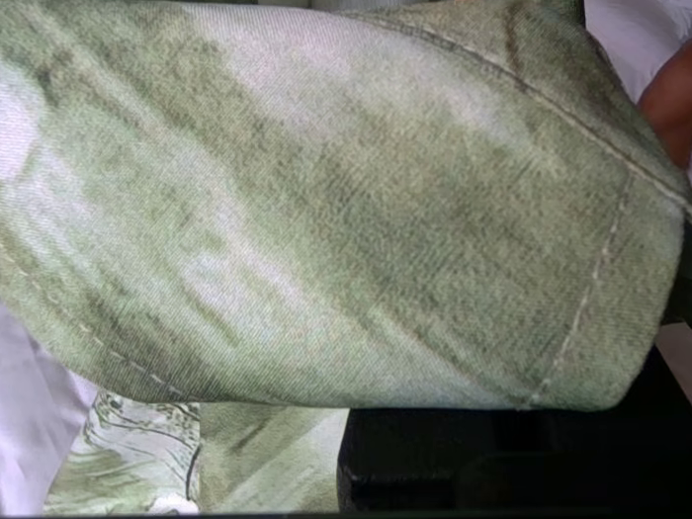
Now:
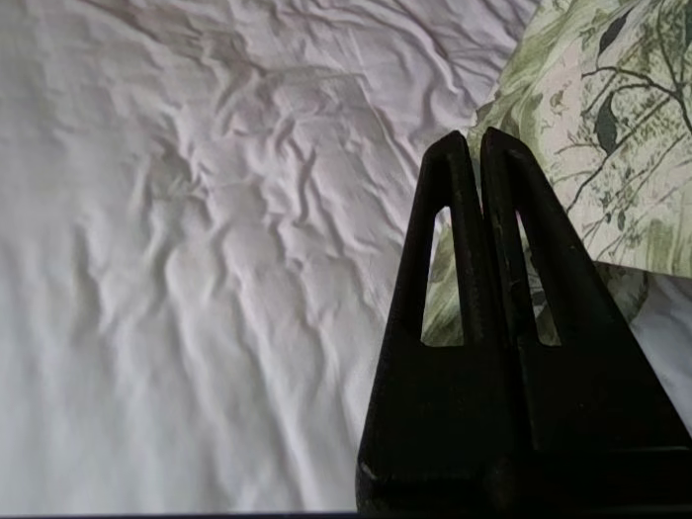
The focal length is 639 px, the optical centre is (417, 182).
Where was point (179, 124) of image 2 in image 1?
out of view
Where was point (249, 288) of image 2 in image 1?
out of view
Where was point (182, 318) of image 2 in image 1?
out of view
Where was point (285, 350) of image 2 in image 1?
out of view
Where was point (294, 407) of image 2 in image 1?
out of view
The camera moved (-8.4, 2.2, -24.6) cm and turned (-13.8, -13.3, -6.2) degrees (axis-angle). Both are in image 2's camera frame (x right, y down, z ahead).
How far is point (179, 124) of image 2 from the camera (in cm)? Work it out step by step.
In image 1: out of view, so can't triangulate
Estimated depth ≈ 78.3 cm
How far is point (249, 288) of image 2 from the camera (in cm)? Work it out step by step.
In image 1: out of view, so can't triangulate
Estimated depth ≈ 67.1 cm
